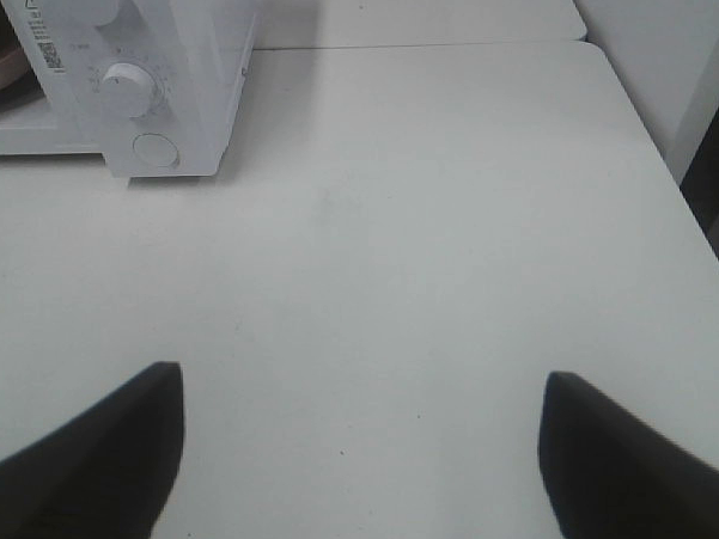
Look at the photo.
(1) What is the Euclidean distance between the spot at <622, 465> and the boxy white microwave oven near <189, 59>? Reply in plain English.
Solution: The distance from the spot at <622, 465> to the boxy white microwave oven near <189, 59> is 43.9 cm.
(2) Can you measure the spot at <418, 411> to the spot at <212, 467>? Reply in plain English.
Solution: A straight line from the spot at <418, 411> to the spot at <212, 467> would be 13.0 cm long.
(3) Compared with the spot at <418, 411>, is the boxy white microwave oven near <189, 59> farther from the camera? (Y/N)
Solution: Y
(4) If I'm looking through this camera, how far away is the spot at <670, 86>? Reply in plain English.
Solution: The distance from the camera to the spot at <670, 86> comes out to 54.0 cm.
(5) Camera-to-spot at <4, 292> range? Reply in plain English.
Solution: The camera depth at the spot at <4, 292> is 47.0 cm.
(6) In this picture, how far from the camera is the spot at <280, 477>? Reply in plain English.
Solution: The distance from the camera to the spot at <280, 477> is 36.1 cm.
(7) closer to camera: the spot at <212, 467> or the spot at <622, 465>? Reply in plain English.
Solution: From the camera's viewpoint, the closer of the spot at <212, 467> and the spot at <622, 465> is the spot at <622, 465>.
